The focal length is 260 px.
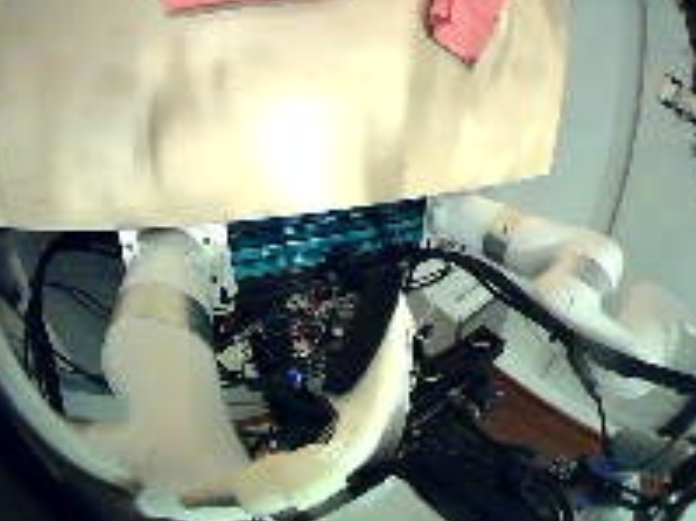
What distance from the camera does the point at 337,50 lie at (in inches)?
8.76

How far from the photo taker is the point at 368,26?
0.21 m

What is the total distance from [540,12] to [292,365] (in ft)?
3.00

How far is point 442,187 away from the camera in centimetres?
39.1

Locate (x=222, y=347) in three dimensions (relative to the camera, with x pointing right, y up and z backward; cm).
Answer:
(-20.1, -15.1, -43.1)

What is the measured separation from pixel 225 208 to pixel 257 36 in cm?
17.6

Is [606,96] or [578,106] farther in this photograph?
[578,106]

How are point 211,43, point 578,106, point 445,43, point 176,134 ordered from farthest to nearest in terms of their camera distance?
point 578,106 > point 445,43 > point 176,134 > point 211,43

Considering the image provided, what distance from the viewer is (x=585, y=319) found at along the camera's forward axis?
0.22 m

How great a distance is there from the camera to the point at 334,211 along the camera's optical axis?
38.7 cm

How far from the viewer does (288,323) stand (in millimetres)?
502

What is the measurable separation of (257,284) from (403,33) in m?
0.40

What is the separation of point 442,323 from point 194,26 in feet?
4.14

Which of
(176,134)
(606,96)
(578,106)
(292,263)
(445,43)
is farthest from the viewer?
(578,106)

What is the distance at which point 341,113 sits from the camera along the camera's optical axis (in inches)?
10.49

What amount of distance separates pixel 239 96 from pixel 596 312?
1.399 ft

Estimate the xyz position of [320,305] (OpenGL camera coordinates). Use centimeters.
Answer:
(-4.9, -7.9, -48.6)

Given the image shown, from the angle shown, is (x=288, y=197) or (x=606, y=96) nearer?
(x=288, y=197)

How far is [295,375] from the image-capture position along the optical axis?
1.962 feet

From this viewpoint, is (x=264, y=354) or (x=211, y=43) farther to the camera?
(x=264, y=354)

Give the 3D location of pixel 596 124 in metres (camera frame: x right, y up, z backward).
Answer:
(0.940, 0.433, -0.624)

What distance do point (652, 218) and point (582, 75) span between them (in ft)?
2.12

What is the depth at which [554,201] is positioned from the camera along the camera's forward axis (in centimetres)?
91.4
